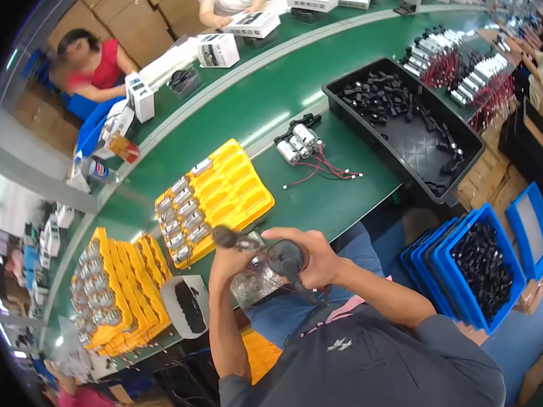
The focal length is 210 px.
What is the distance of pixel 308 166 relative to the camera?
1.716 feet

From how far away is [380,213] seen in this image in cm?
120.3

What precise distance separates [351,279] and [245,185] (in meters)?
0.348

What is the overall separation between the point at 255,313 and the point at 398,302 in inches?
19.02

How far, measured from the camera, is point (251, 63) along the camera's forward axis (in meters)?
0.705

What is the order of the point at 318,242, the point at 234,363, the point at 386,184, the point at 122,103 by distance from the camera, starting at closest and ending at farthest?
the point at 318,242
the point at 234,363
the point at 386,184
the point at 122,103

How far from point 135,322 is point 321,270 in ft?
1.376

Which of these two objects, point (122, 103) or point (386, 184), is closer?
point (386, 184)

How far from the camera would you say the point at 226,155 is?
1.910 ft

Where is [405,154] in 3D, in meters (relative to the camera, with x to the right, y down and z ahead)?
(0.951, -0.363, 1.293)

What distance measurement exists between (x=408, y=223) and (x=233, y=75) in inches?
47.27

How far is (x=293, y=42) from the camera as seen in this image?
0.680 metres

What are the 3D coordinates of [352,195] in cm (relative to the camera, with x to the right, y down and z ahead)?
(19.3, -1.9, 48.8)

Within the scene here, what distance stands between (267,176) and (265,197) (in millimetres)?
66

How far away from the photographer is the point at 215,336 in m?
0.344

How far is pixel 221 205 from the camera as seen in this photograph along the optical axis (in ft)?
1.791

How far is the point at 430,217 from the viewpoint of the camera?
937 millimetres

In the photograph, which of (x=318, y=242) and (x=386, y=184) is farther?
(x=386, y=184)

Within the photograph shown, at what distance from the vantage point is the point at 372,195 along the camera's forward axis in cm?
47.4

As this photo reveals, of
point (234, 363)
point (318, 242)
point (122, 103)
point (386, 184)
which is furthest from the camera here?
point (122, 103)

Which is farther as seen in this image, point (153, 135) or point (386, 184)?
point (153, 135)

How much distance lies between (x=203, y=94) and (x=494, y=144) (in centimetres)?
134.8

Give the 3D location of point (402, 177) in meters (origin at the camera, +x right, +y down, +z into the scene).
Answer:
(0.314, -0.064, 0.444)
